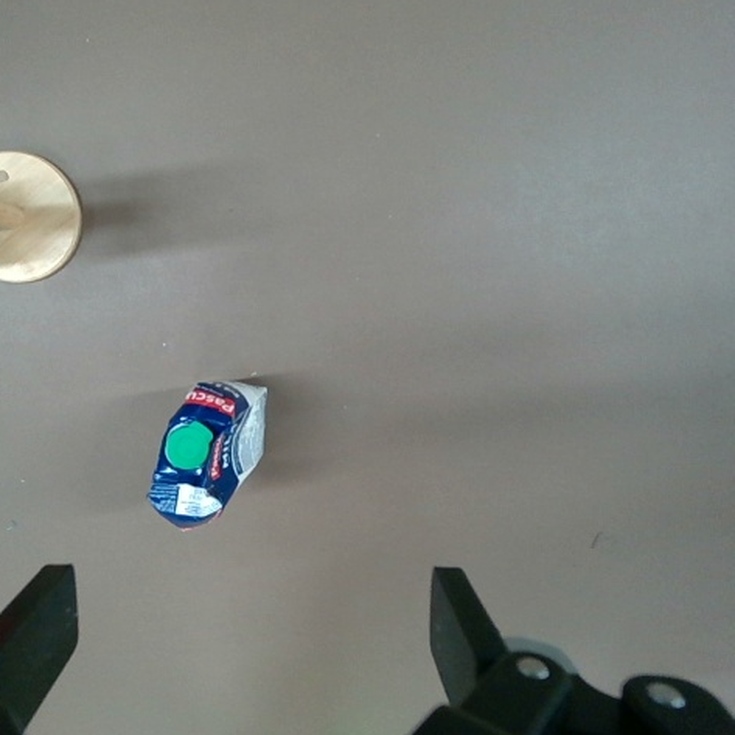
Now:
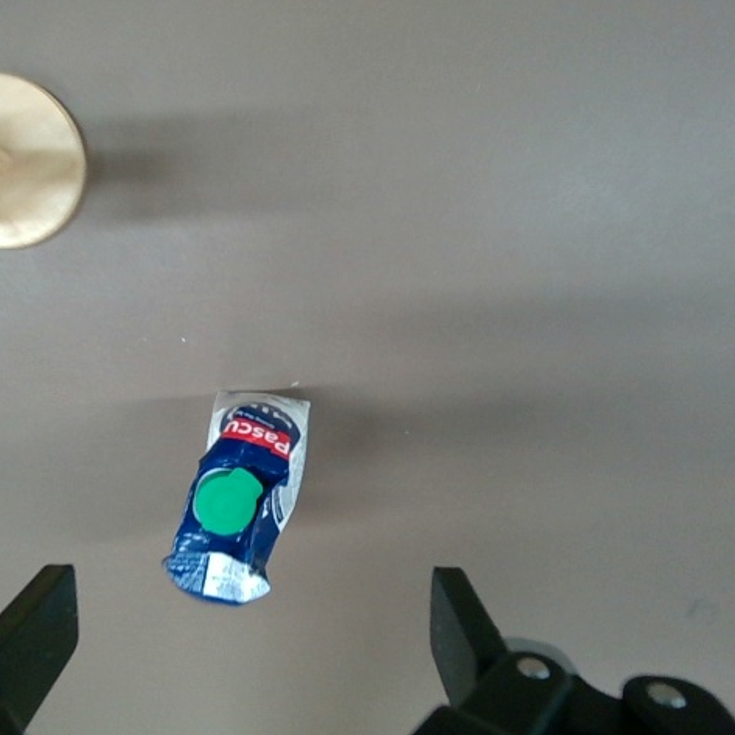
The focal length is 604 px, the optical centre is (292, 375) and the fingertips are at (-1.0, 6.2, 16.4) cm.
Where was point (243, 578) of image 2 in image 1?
[202, 499]
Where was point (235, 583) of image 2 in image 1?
[197, 504]
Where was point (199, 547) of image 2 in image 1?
[170, 480]
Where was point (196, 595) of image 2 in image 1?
[171, 515]
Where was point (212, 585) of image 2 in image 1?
[181, 507]
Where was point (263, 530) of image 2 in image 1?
[224, 476]
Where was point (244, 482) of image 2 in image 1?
[199, 431]
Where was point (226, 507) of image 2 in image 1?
[188, 449]
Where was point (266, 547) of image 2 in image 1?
[227, 490]
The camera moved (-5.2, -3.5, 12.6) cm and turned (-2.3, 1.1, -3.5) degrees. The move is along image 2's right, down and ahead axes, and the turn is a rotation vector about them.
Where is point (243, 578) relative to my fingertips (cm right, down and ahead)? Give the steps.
Match in image 1: (202, 499)
Lens distortion: small
Corrected for the turn = (202, 499) rotated by (2.3, -1.1, 3.5) degrees = (184, 468)
Shift in y = 468 - 578 = -110 px
Pixels from centre = 468 - 375 = 93 px
Depth = (focal length * move down - pixels from centre * move ahead) / shift = (604 * (-3.5) - 93 * 12.6) / (-110) = (-2114 - 1171.8) / (-110) = -3285.8 / (-110) = 29.9 cm
Right of the camera = (x - centre x) * depth / focal length = (243 - 292) * 29.9 / 604 = -2.4 cm
Down from the camera = (y - centre y) * depth / focal length = (578 - 375) * 29.9 / 604 = 10.0 cm
From the fingertips = (right, down, depth) - fingertips = (-2.4, 10.0, 29.9) - (-1.0, 6.2, 16.4) = (-1.4, 3.8, 13.5) cm
Between the fingers? no
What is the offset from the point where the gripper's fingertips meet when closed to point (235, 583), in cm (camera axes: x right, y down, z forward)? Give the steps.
Match in image 1: (197, 504)
Lens distortion: small
Corrected for the turn = (197, 504) rotated by (2.3, -1.1, 3.5) degrees = (179, 473)
Shift in y = 473 - 583 = -110 px
Pixels from centre = 473 - 375 = 98 px
Depth = (focal length * move down - pixels from centre * move ahead) / shift = (604 * (-3.5) - 98 * 12.6) / (-110) = (-2114 - 1234.8) / (-110) = -3348.8 / (-110) = 30.4 cm
Right of the camera = (x - centre x) * depth / focal length = (235 - 292) * 30.4 / 604 = -2.9 cm
Down from the camera = (y - centre y) * depth / focal length = (583 - 375) * 30.4 / 604 = 10.5 cm
From the fingertips = (right, down, depth) - fingertips = (-2.9, 10.5, 30.4) - (-1.0, 6.2, 16.4) = (-1.9, 4.3, 14.0) cm
Between the fingers? no
